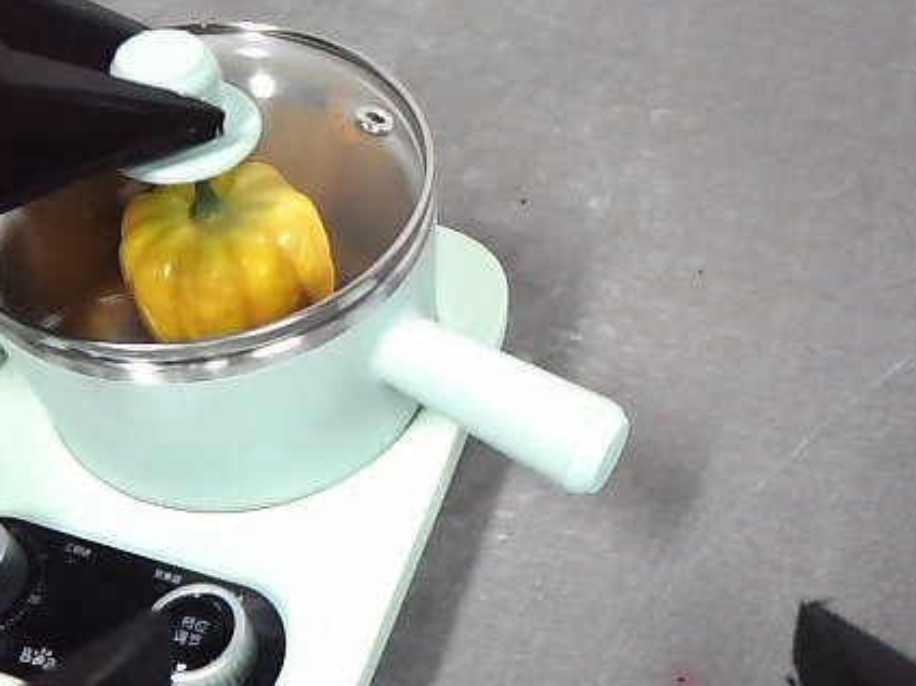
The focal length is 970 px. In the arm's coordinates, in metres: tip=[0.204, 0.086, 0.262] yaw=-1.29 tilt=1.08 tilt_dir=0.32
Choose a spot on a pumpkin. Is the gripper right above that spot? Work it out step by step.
Pumpkin: at (221, 249)
Going straight down, the gripper lands: below the image
Gap right in the image ~ -0.104 m
Gap up in the image ~ 0.221 m
Image right, in the arm's axes = (cos(yaw), sin(yaw)) = (cos(-1.29), sin(-1.29)) = (0.277, -0.961)
Image up, in the arm's axes = (-sin(yaw), cos(yaw)) = (0.961, 0.277)
Move = gap right * image right + gap up * image up = -0.104 * (0.277, -0.961) + 0.221 * (0.961, 0.277) = (0.184, 0.161) m
New position = tip + move = (0.204, 0.086) + (0.184, 0.161) = (0.388, 0.247) m
Length of the move = sqrt(0.184**2 + 0.161**2) = 0.244 m
Lined up (within 0.02 m)? 0.244 >= 0.02, so no
